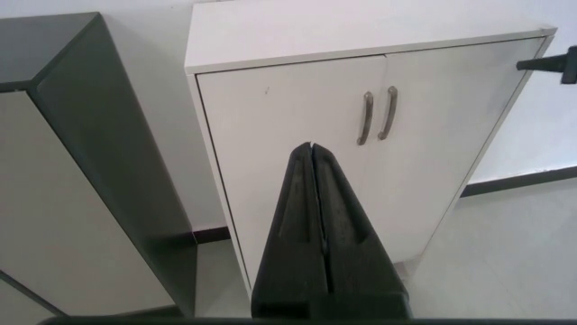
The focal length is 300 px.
Prompt: Could you estimate how far the handles seen at (367, 119) is from the camera?
Response: Approximately 0.449 metres.

Prompt: Checking: how far is the spot at pixel (38, 115) from my camera right now?
Response: Somewhere near 0.365 metres.

Prompt: how far is the handles seen at (367, 119) from the spot at pixel (471, 212) in real life
Response: About 0.956 metres, straight-line.

